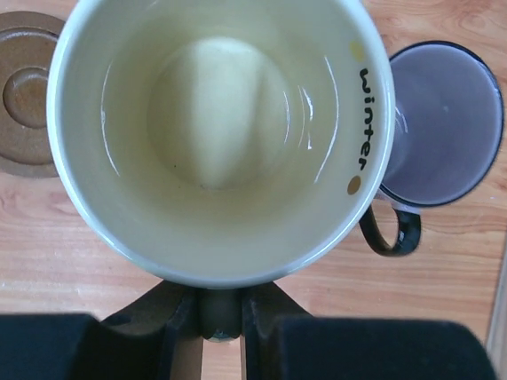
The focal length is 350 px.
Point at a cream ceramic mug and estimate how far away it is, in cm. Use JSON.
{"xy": [220, 130], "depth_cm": 14.2}
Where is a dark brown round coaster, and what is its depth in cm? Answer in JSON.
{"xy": [5, 52], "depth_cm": 22.7}
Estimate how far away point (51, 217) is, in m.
0.250
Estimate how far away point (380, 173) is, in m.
0.084
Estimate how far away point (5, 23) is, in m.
0.225
